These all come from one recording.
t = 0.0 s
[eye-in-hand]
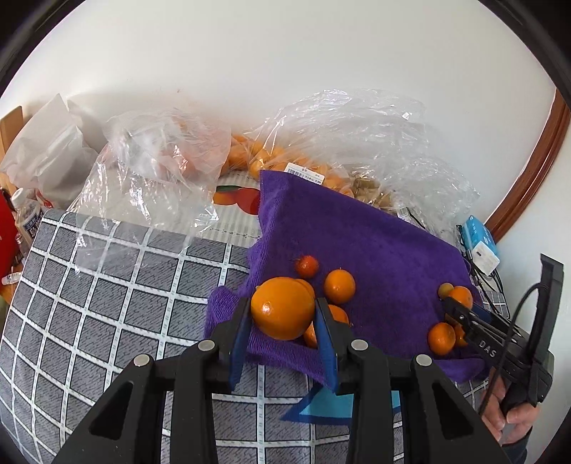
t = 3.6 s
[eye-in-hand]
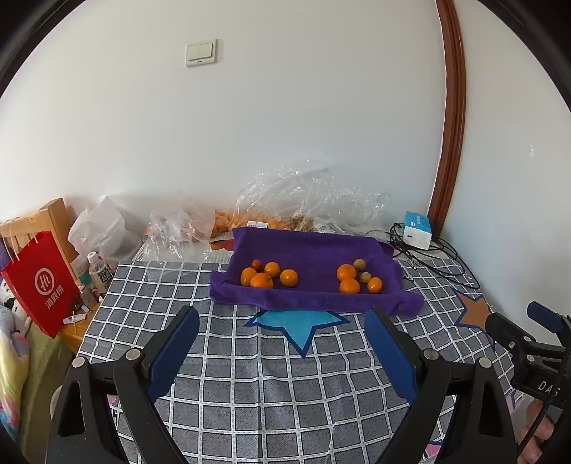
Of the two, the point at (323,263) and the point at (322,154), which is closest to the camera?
The point at (323,263)
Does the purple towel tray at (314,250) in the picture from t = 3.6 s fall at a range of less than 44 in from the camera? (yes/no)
Yes
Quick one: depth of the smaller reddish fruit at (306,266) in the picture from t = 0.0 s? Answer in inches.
Approx. 8.2 in
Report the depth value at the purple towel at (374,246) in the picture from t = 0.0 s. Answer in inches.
Approx. 11.1 in
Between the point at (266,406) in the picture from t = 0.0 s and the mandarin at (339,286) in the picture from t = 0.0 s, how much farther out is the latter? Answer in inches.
Approx. 2.3 in
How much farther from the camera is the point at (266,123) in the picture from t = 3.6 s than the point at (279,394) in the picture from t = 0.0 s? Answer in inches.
15.3 in
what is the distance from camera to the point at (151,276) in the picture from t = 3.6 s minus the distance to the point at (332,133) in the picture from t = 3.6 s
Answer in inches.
Approx. -6.3 in
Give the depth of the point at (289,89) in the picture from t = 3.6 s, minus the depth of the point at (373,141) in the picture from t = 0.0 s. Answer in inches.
6.9 in
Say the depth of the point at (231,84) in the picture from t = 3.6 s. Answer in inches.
Approx. 18.4 in
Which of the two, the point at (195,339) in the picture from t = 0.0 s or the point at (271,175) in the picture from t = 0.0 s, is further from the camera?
The point at (271,175) in the picture from t = 0.0 s
